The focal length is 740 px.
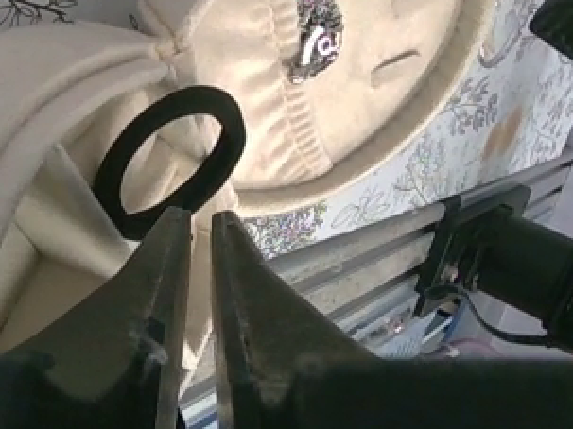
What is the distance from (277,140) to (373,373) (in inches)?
6.56

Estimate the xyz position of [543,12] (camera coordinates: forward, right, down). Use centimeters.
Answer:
(20.0, 6.9, -5.4)

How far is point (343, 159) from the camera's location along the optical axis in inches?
8.86

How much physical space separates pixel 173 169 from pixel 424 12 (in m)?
0.085

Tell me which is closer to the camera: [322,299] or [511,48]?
[322,299]

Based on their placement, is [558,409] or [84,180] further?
[84,180]

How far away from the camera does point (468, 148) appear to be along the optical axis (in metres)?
0.471

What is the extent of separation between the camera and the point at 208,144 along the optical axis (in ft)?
0.542

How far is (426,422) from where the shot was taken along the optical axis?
35 millimetres

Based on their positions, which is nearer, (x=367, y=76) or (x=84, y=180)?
(x=84, y=180)

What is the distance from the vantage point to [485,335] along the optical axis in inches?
25.61

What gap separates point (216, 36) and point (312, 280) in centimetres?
19.9

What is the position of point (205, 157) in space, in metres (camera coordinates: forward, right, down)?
(0.164, -0.018, -0.013)

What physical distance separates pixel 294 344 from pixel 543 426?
0.049 meters

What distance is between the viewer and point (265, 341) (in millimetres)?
84

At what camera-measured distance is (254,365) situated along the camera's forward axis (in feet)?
0.247

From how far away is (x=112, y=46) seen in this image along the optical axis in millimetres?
133

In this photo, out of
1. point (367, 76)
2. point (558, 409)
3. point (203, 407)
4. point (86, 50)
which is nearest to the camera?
point (558, 409)

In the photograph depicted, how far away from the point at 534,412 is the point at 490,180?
0.538 m

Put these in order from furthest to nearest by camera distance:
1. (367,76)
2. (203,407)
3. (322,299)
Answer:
1. (322,299)
2. (203,407)
3. (367,76)

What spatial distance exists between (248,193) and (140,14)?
0.220ft

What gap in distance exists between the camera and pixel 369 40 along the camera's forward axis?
198mm

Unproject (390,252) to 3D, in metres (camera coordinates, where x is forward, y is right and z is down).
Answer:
(0.426, 0.057, 0.020)
